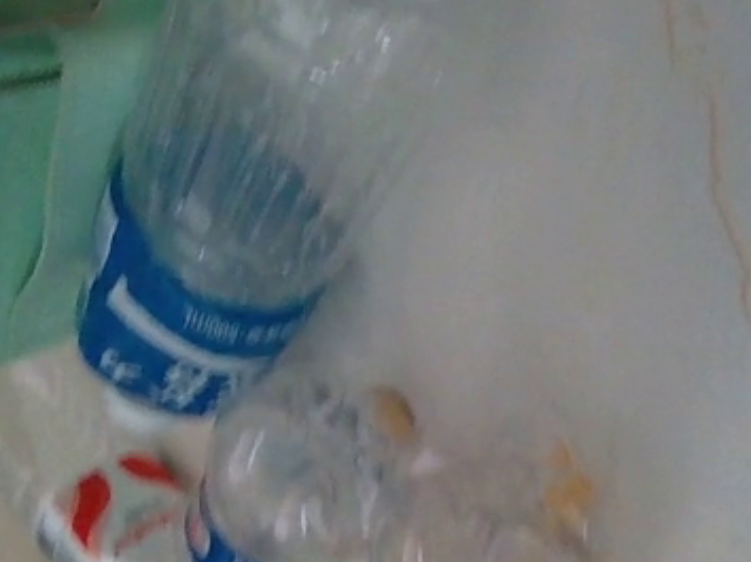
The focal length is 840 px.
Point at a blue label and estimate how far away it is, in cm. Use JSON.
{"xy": [177, 350], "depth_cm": 23.0}
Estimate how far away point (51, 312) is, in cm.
29.4
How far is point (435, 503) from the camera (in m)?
0.201
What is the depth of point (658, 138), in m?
0.173
